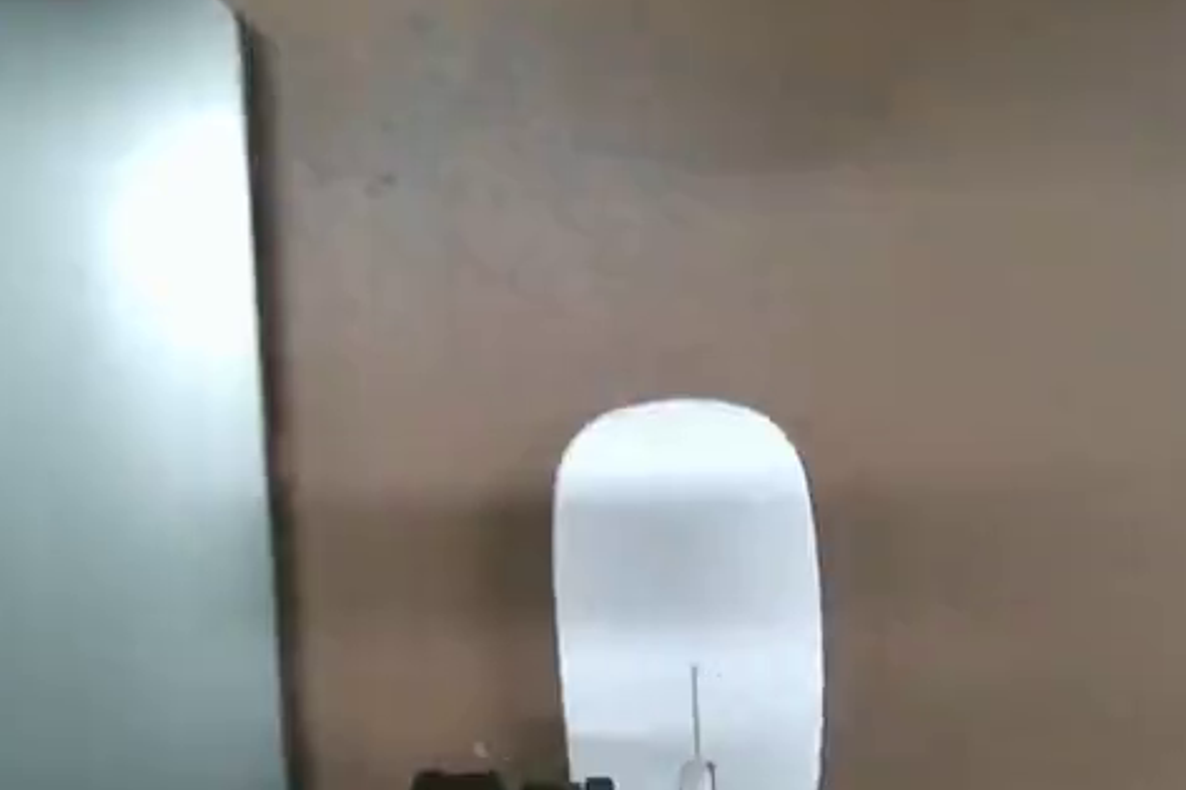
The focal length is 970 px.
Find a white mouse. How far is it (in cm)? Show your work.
Pixel: (688, 638)
Endpoints: (558, 644), (821, 632)
Apparent size = sqrt((821 - 558)**2 + (644 - 632)**2) = 263 px
True size ~ 5.9 cm
Depth = focal length * true size / apparent size = 970 * 5.9 / 263 = 21.8 cm
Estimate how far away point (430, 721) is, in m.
0.23
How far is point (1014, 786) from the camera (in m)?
0.24
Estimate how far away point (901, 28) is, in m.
0.21
